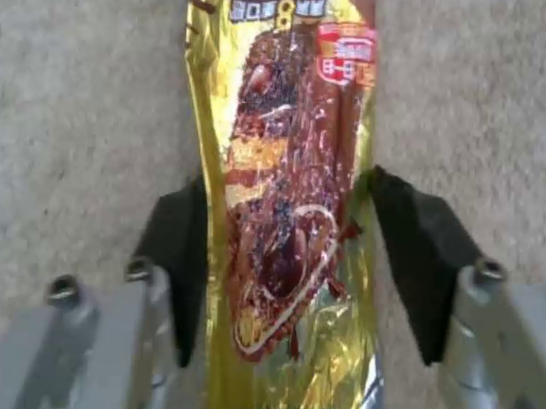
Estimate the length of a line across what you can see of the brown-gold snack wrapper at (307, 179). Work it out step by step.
True size ~ 5.7 cm
Opposite edges: (206, 181), (372, 179)
Size in the image = sqrt((372 - 206)**2 + (181 - 179)**2) = 166 px
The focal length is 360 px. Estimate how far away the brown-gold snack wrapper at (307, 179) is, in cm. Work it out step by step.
Distance = focal length * true size / size in the image = 360 * 5.7 / 166 = 12.4 cm
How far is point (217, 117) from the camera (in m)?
0.123
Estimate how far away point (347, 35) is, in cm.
13.2
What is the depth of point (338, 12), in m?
0.134
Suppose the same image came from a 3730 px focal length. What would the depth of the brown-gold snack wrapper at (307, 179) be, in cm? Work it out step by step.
Distance = focal length * true size / size in the image = 3730 * 5.7 / 166 = 128.1 cm
